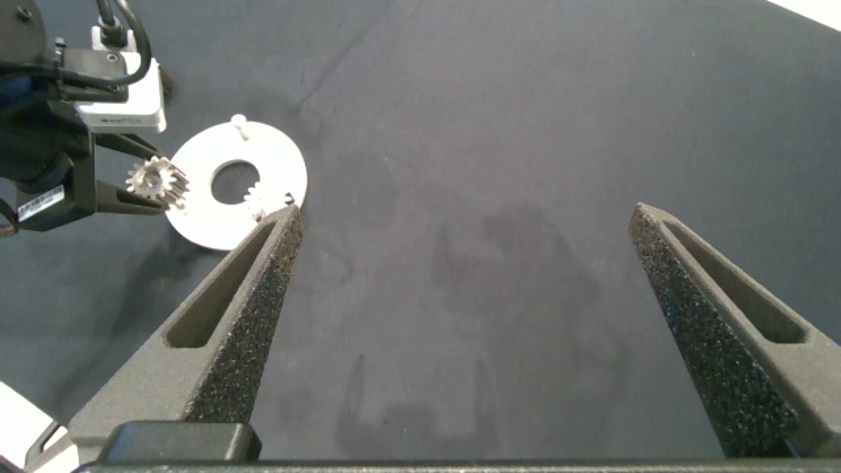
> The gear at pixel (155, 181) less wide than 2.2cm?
No
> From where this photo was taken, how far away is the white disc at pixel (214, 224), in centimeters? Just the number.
40.0
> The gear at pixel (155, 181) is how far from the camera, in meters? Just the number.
0.364
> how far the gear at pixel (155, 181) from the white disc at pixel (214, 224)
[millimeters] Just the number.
60
